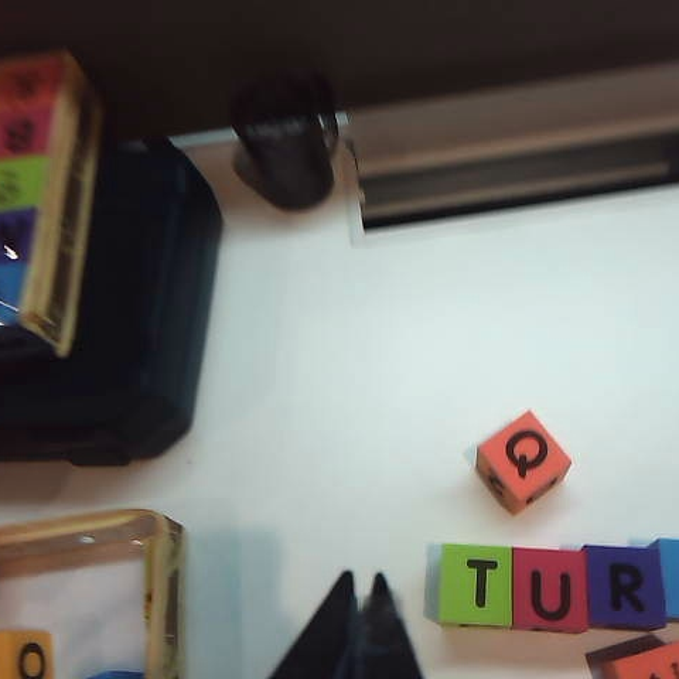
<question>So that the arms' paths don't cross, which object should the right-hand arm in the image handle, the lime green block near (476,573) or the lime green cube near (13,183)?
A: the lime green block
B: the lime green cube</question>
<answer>A</answer>
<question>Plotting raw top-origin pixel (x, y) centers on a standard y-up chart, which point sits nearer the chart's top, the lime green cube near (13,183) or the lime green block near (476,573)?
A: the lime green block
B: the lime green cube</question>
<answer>A</answer>
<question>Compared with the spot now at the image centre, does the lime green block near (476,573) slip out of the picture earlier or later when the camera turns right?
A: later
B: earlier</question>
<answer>A</answer>
